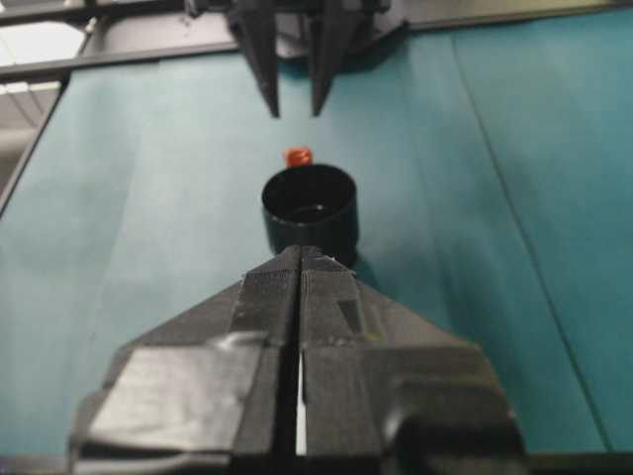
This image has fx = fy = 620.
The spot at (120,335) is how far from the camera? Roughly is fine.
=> 46 cm from the camera.
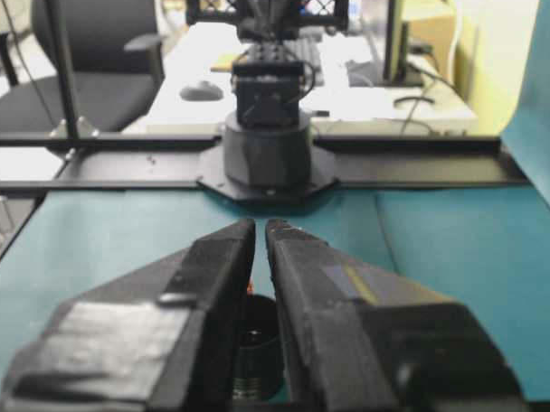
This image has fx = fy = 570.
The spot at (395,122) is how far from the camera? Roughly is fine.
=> 115 cm from the camera.
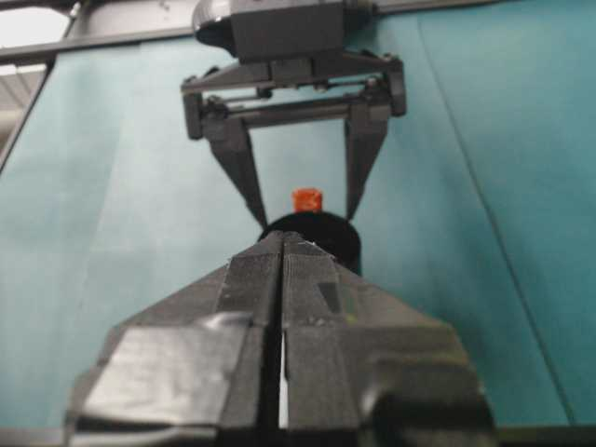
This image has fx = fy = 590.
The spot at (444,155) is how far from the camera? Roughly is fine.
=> 55 cm from the camera.
